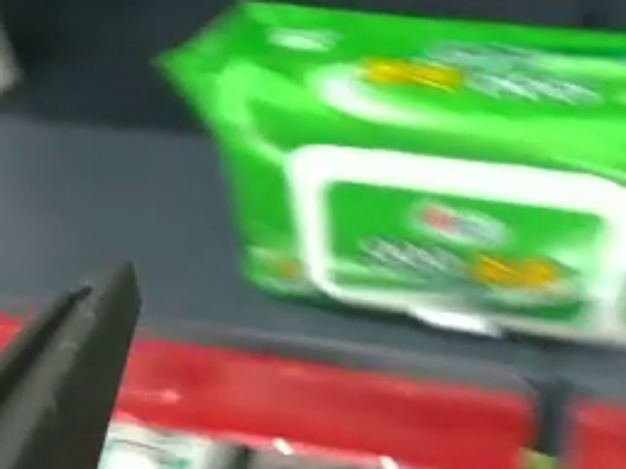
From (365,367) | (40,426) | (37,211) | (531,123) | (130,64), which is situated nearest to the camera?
(40,426)

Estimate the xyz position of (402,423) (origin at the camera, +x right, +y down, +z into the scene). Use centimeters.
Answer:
(3.5, 7.5, 30.4)

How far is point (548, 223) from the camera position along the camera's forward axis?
10.20 inches

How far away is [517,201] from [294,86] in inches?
3.24

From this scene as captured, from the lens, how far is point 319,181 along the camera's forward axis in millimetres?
277

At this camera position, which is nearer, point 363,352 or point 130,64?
point 363,352

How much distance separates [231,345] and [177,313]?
0.028 meters

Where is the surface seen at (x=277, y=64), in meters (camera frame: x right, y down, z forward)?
(-0.011, -0.056, 0.280)

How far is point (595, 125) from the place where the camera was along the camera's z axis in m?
0.243

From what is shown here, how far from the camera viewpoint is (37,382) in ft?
0.324

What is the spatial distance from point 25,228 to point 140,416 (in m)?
0.115

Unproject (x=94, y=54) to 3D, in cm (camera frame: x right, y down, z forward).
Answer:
(-13.5, -11.0, 52.6)

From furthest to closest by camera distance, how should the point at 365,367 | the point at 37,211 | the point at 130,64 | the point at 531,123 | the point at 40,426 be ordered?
the point at 130,64
the point at 37,211
the point at 365,367
the point at 531,123
the point at 40,426

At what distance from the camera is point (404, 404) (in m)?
0.302

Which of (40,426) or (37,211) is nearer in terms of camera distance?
(40,426)

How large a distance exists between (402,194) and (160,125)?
0.223 m

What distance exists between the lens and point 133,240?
0.379 m

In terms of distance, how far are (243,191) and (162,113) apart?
0.609 feet

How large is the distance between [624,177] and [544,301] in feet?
0.194

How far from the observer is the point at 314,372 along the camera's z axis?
0.313m

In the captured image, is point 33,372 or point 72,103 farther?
point 72,103

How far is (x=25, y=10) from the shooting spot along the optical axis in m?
0.583

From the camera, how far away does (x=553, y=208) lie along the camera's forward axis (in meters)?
0.256
